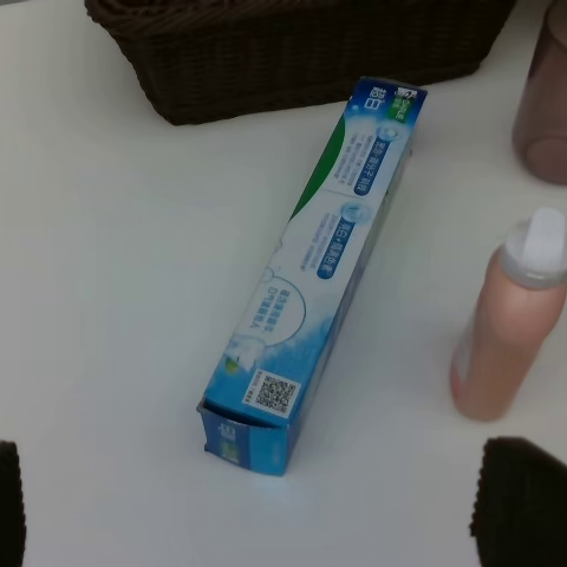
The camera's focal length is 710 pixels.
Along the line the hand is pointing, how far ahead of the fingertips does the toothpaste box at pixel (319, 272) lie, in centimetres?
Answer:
22.3
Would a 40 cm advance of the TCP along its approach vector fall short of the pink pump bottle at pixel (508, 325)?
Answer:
no
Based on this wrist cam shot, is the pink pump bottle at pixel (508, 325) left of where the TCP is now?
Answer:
no
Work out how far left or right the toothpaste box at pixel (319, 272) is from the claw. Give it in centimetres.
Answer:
right 4.1
